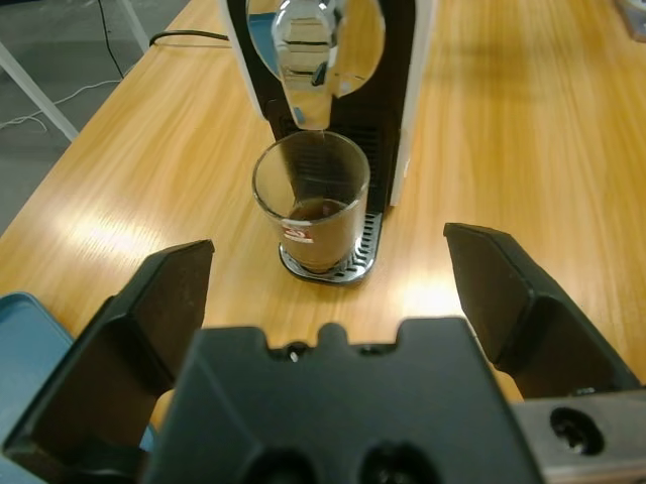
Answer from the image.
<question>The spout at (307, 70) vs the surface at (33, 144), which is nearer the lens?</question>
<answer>The spout at (307, 70)</answer>
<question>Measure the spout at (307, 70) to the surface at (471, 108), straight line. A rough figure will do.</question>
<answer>29 centimeters</answer>
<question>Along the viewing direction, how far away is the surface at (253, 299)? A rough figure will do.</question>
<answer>27 centimeters</answer>
